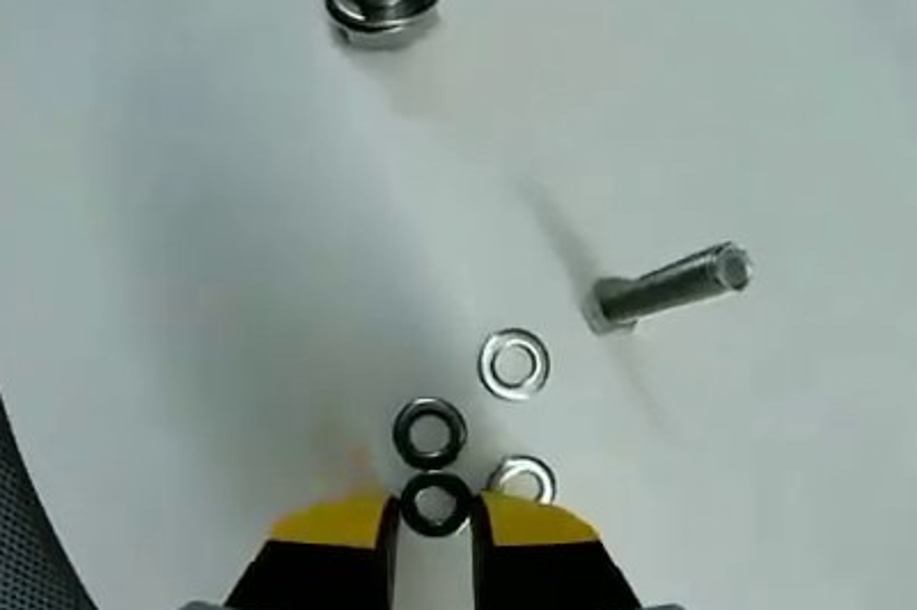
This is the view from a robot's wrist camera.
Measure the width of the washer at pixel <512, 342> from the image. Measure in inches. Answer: Roughly 0.7 inches.
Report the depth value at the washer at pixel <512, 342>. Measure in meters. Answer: Looks like 0.128 meters.
